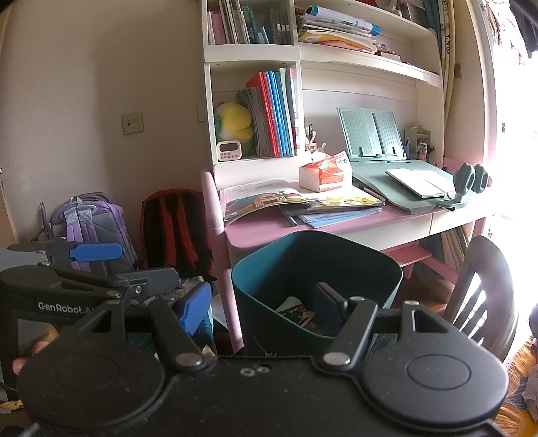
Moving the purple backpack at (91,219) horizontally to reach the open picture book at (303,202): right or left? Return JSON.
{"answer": "right"}
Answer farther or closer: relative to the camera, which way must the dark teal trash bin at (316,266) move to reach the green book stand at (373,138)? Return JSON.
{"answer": "farther"}
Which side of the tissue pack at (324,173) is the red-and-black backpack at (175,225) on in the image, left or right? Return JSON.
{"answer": "left"}
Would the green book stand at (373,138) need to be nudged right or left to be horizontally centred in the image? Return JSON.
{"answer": "left"}
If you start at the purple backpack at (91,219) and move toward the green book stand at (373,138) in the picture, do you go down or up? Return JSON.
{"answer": "up"}
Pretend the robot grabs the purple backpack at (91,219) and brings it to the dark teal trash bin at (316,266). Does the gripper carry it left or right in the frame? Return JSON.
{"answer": "right"}
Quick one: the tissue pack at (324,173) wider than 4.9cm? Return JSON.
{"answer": true}
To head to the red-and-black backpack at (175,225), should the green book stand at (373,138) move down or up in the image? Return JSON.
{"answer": "down"}
